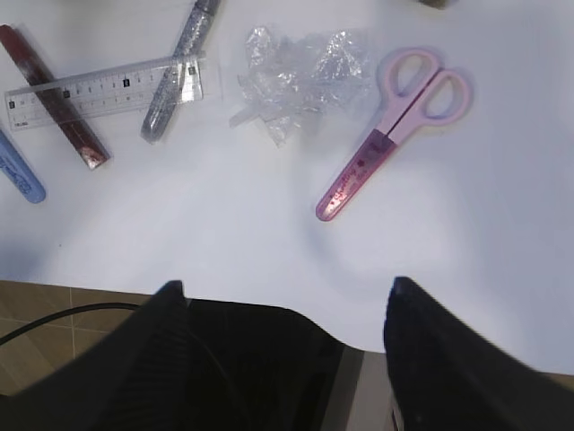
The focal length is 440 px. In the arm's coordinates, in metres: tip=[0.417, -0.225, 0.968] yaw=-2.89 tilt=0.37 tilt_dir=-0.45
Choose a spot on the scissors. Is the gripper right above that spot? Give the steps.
Scissors: at (405, 116)
Spot straight below the gripper: (355, 190)
Gap right in the image: about 0.029 m
Gap up in the image: about 0.047 m
Image right, in the arm's axes = (cos(yaw), sin(yaw)) = (cos(-2.89), sin(-2.89)) = (-0.969, -0.249)
Image up, in the arm's axes = (-sin(yaw), cos(yaw)) = (0.249, -0.969)
Move = gap right * image right + gap up * image up = 0.029 * (-0.969, -0.249) + 0.047 * (0.249, -0.969) = (-0.016, -0.053) m
Goal = tip + move = (0.417, -0.225) + (-0.016, -0.053) = (0.401, -0.278) m
Distance to move = sqrt((-0.016)^2 + (-0.053)^2) = 0.055 m
Lined up (within 0.02 m)? 0.055 >= 0.02, so no
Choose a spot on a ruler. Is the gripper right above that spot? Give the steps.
Ruler: at (122, 89)
Spot straight below the gripper: (355, 190)
Gap right in the image: about -0.165 m
Gap up in the image: about 0.064 m
Image right, in the arm's axes = (cos(yaw), sin(yaw)) = (cos(-2.89), sin(-2.89)) = (-0.969, -0.249)
Image up, in the arm's axes = (-sin(yaw), cos(yaw)) = (0.249, -0.969)
Move = gap right * image right + gap up * image up = -0.165 * (-0.969, -0.249) + 0.064 * (0.249, -0.969) = (0.176, -0.021) m
Goal = tip + move = (0.417, -0.225) + (0.176, -0.021) = (0.593, -0.246) m
Distance to move = sqrt(0.176^2 + (-0.021)^2) = 0.177 m
Lined up (within 0.02 m)? 0.177 >= 0.02, so no
